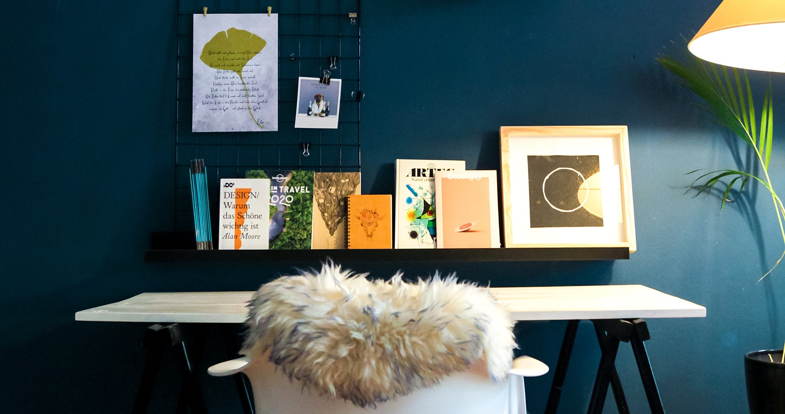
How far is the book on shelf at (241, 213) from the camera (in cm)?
178.3
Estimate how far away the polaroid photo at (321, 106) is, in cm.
191.1
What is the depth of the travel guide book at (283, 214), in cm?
181.0
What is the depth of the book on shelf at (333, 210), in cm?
183.1
